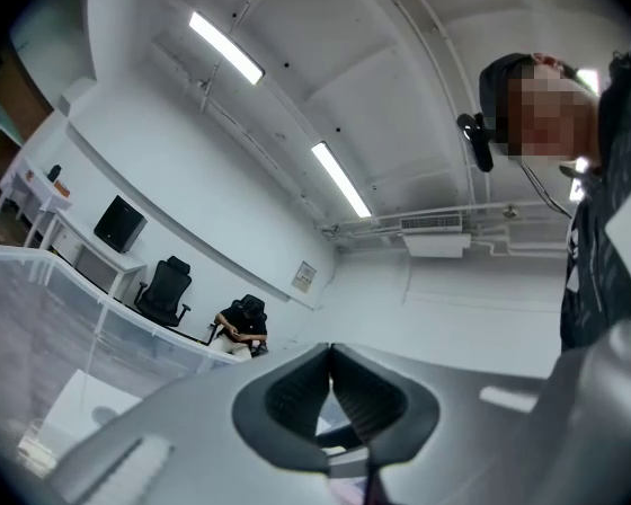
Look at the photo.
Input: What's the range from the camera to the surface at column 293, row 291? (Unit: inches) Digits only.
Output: 129.4
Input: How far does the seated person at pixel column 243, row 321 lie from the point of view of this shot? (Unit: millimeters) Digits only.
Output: 1819
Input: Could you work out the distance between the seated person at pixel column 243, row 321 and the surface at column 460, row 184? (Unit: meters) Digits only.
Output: 3.239
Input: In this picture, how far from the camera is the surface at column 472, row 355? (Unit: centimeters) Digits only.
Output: 145.0
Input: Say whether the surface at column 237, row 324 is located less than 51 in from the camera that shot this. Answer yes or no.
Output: no
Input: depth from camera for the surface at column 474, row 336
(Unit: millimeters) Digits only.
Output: 1560
